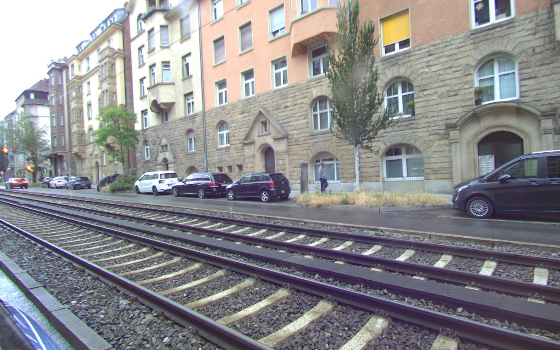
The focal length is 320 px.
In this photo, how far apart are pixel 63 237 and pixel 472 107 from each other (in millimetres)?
15558

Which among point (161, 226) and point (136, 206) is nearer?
point (161, 226)

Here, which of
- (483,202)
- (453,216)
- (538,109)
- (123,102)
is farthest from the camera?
(123,102)

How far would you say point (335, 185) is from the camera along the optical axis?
18.1 meters

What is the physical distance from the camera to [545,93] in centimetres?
1182

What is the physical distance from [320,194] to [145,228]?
819 centimetres

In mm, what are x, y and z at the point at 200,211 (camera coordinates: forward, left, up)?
(12139, 3032, -1367)

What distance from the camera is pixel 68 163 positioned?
168ft

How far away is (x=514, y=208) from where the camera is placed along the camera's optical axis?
8630 millimetres

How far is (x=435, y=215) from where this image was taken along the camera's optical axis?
33.1ft

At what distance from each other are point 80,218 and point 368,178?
13.1 meters

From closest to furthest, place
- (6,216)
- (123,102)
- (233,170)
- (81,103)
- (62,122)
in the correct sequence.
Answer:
(6,216)
(233,170)
(123,102)
(81,103)
(62,122)

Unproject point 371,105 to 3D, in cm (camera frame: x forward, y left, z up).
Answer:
(1232, -359, 266)

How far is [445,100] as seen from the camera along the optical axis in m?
14.1

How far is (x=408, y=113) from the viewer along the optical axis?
15.9 m

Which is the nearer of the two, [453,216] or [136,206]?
[453,216]

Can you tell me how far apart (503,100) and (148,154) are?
31.0 m

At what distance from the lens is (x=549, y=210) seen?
824cm

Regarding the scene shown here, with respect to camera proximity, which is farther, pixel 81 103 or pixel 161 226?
pixel 81 103

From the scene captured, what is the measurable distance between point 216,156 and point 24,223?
572 inches

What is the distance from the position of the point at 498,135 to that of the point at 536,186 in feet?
19.2

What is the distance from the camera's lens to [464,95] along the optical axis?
44.7 feet

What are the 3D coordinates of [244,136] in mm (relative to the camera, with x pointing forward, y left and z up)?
(22514, 2499, 2665)
